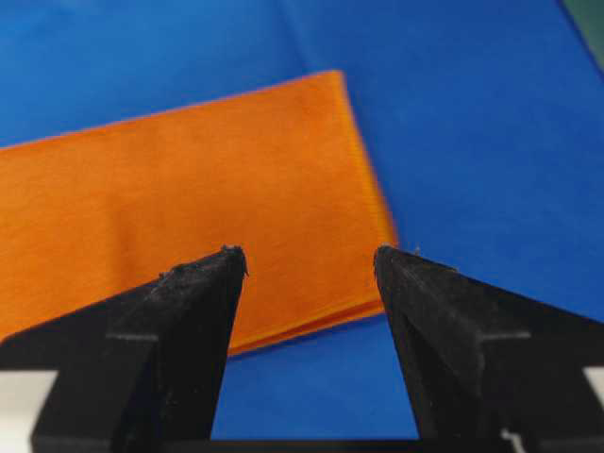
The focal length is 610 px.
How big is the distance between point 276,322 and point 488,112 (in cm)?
18.2

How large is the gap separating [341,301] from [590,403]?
243 mm

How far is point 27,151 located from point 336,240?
177 mm

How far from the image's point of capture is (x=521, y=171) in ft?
1.15

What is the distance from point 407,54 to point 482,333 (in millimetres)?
329

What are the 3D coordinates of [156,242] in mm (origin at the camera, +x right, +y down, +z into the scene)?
(-74, 4, 319)

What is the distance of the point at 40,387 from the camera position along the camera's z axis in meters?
0.07

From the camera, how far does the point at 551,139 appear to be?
1.182ft

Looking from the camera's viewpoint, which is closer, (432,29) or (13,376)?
(13,376)

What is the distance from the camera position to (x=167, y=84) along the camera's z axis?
37.1 cm

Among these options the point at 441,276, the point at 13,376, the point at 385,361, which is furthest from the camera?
the point at 385,361

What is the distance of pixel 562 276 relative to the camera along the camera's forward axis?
1.059 feet

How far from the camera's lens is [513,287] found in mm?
321

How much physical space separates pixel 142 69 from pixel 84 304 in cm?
15.4

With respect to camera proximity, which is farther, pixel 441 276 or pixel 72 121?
pixel 72 121

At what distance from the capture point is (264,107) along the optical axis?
0.36m

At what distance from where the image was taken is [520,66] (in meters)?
0.38

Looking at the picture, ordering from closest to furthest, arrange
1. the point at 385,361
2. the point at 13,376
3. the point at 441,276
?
the point at 13,376 < the point at 441,276 < the point at 385,361

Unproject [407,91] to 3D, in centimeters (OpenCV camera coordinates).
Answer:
(6.6, -8.8, 37.3)

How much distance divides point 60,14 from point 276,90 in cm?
15.2

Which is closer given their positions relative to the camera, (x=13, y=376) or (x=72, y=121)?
(x=13, y=376)

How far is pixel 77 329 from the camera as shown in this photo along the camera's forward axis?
88 mm

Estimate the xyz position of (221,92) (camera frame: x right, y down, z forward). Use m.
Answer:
(-0.046, -0.086, 0.370)
